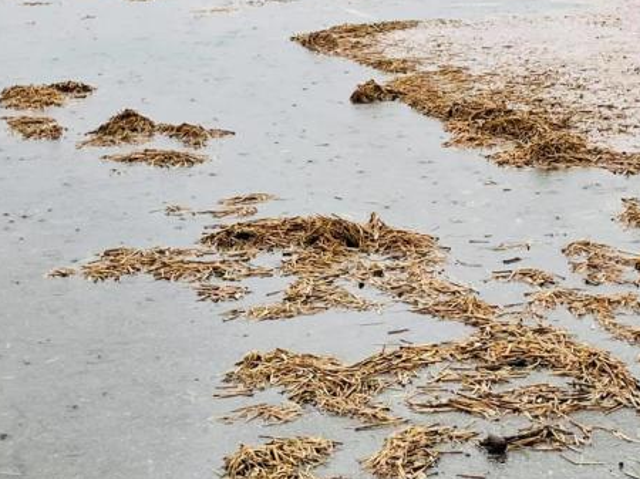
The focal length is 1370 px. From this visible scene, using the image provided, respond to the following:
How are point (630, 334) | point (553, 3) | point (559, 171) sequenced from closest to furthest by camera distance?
point (630, 334)
point (559, 171)
point (553, 3)

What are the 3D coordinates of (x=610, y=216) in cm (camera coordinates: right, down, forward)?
(123, -9, 576)

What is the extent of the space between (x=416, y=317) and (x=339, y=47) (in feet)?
18.4

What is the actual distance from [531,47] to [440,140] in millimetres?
2917

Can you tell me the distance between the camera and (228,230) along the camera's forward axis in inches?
224

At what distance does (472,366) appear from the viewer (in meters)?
4.28

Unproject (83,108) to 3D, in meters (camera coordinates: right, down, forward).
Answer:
(-1.42, -0.79, 8.26)

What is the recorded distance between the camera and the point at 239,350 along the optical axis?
4516mm

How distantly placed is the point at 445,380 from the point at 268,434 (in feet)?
2.00

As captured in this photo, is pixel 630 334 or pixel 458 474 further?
pixel 630 334

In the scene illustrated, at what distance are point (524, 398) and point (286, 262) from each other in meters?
1.56

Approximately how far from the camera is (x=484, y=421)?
12.9ft

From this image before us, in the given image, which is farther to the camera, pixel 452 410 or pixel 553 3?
pixel 553 3

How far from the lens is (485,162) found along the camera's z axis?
6711mm

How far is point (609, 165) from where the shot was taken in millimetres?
6547

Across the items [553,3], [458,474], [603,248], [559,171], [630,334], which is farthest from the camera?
[553,3]

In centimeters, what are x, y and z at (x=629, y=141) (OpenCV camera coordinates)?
(161, -51, 702)

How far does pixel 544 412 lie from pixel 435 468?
458 mm

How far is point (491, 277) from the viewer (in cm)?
505

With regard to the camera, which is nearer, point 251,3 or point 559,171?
point 559,171

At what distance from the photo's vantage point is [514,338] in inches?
175

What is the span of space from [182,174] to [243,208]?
769 millimetres

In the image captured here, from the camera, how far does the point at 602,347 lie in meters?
4.39
